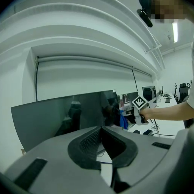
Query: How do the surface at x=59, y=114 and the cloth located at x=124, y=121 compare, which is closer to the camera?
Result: the surface at x=59, y=114
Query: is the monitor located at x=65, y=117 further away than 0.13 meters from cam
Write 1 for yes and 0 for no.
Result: 1
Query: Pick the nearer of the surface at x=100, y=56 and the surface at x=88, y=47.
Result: the surface at x=88, y=47
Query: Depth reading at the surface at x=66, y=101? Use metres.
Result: about 0.247 meters
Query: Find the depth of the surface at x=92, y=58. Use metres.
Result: about 0.724 meters
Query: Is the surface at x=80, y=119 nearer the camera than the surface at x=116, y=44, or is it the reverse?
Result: the surface at x=80, y=119
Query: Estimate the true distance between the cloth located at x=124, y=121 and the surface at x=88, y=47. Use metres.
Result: about 0.828 meters
